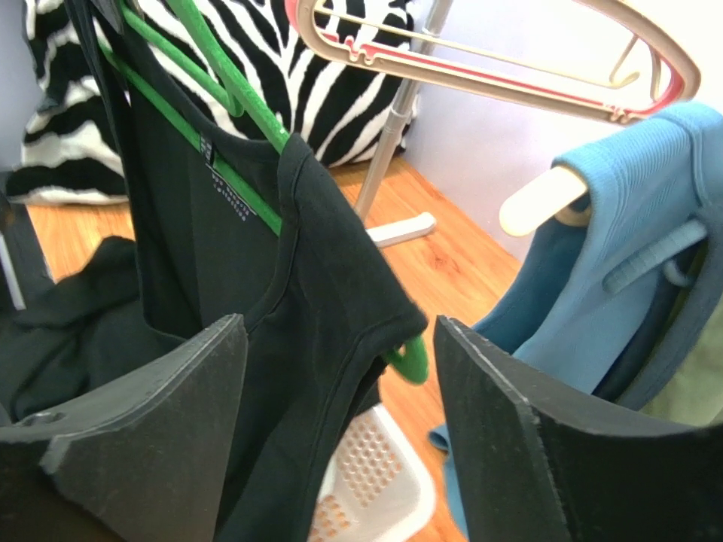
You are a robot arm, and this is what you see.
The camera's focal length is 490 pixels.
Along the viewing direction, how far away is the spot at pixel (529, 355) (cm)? 35
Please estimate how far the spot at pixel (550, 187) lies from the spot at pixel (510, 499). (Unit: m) 0.20
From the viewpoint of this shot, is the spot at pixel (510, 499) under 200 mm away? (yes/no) yes
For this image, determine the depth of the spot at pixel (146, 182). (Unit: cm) 37
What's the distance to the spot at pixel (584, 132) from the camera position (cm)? 75
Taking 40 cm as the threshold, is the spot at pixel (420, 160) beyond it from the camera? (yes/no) yes
